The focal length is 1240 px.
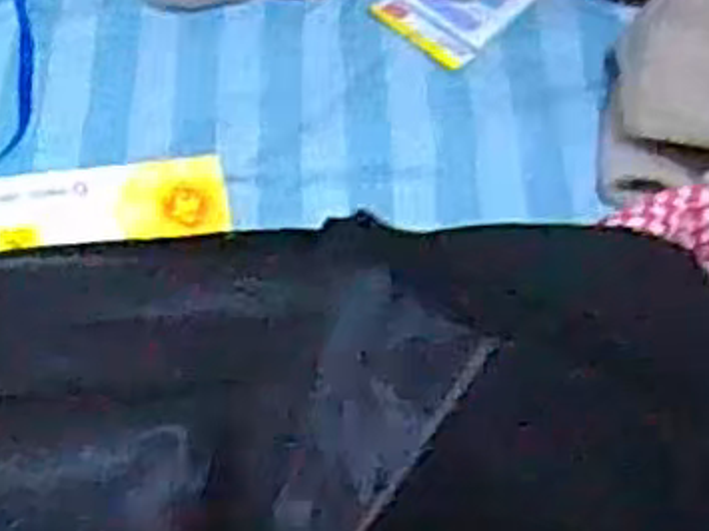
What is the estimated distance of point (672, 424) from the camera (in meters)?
0.568

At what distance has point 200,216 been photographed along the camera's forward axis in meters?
0.681

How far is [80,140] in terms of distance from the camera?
2.360 feet

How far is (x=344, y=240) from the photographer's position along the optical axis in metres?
0.606

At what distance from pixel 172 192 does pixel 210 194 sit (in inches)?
0.83

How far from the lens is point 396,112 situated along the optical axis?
2.444 ft

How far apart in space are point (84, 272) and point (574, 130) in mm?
328

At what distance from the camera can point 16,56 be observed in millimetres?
743

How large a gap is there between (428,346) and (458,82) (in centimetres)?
29.4

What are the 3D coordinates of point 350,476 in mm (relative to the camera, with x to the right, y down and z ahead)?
(-2, 85, 506)

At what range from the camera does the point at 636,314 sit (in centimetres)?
57.8

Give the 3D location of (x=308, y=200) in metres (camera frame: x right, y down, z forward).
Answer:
(-0.027, -0.038, 0.717)

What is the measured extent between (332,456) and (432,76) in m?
0.323

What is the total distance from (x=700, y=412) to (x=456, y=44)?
309 mm

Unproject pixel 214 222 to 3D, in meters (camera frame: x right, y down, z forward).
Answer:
(-0.078, -0.024, 0.683)

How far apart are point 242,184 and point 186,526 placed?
0.832 feet

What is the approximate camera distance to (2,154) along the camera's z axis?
709 mm

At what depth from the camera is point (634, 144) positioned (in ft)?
2.376
